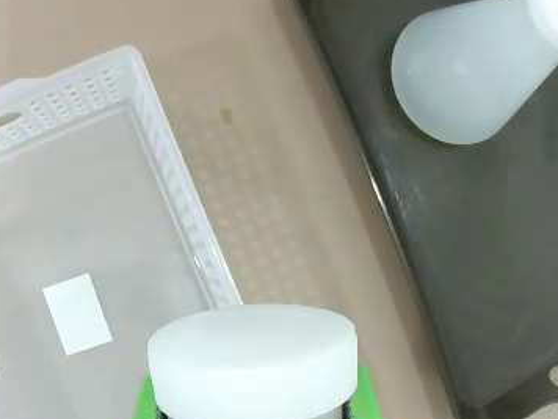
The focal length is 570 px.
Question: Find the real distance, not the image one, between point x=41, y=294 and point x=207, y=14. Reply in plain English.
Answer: My estimate is 0.227 meters.

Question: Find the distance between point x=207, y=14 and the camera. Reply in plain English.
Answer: About 0.391 meters from the camera.

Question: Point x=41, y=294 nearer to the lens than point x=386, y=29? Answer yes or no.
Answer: yes

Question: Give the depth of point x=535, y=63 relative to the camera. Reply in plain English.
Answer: Looks like 0.288 meters.

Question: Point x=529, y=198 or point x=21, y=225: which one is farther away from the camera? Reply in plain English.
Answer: Probably point x=529, y=198.

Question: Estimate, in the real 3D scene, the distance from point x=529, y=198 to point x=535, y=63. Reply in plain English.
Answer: It comes to 0.176 meters.

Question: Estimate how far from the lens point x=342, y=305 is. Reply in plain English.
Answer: Its depth is about 0.401 meters.

